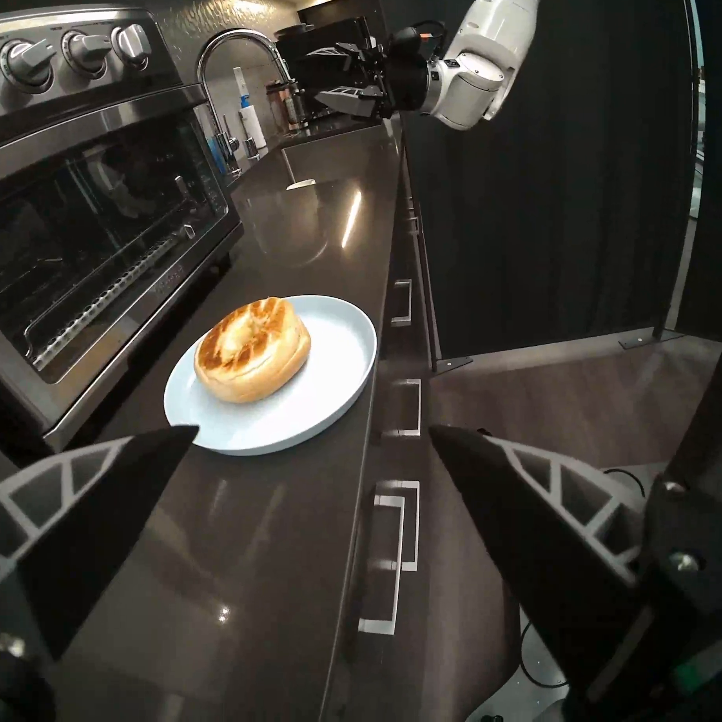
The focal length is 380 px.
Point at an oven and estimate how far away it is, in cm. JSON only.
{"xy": [37, 221], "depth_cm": 26.6}
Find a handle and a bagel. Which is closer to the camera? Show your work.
Handle: pixel (417, 383), depth ≈ 61.9 cm
Bagel: pixel (256, 347), depth ≈ 29.5 cm
Depths: 29.5 < 61.9
Answer: bagel
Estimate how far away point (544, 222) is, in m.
1.046
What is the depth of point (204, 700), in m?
0.148
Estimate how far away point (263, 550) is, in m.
0.208
